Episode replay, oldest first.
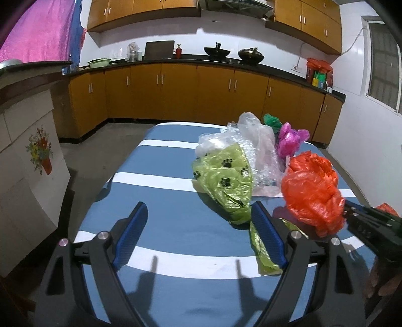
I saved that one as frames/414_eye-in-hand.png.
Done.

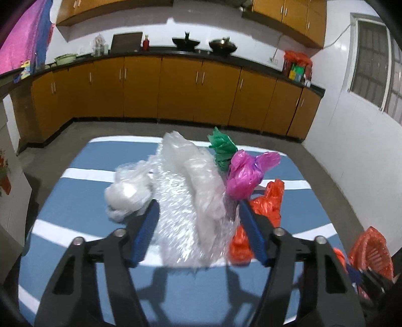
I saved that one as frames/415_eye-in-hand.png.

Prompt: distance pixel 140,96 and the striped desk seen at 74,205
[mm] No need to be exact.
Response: 1446

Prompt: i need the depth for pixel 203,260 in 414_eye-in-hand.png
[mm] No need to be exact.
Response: 149

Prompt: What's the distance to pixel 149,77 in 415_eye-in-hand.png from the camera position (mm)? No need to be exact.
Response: 1245

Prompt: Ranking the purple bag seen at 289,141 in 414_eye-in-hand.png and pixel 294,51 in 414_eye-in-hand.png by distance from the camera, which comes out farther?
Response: pixel 294,51 in 414_eye-in-hand.png

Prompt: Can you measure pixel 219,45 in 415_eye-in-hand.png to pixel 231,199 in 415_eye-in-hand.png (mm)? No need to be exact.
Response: 1641

